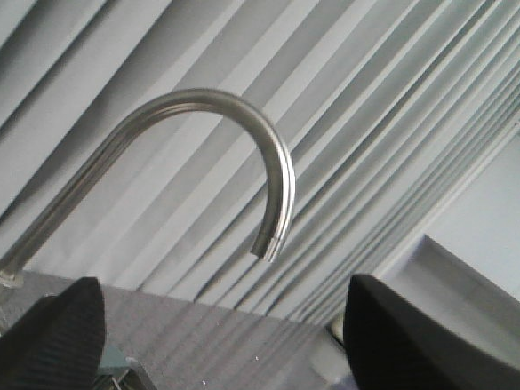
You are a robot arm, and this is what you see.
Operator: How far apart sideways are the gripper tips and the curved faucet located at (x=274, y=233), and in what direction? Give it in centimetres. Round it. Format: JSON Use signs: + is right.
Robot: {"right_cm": 4}
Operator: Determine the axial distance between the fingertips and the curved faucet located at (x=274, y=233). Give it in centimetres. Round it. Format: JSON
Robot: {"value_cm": 22}
